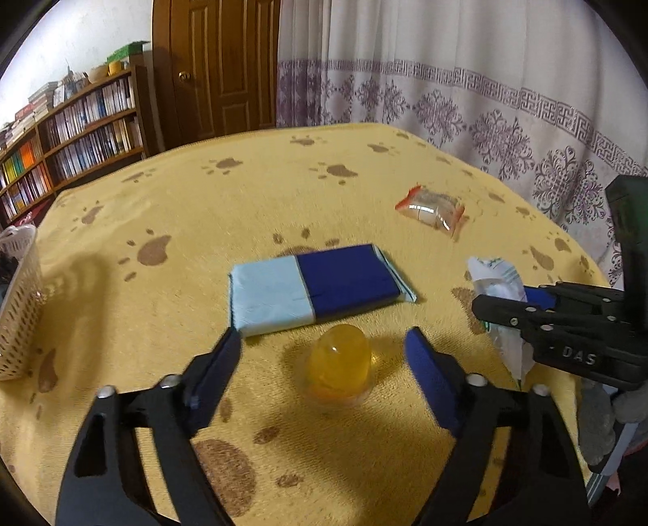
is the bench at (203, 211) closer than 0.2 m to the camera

No

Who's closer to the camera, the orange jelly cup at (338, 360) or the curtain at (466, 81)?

Looks like the orange jelly cup.

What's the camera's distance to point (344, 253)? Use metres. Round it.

Its depth is about 0.18 m.

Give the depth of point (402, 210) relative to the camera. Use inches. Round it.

Around 10 in.

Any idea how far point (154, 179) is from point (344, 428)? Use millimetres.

~386 mm

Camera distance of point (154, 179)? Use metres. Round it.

It's about 0.30 m away.

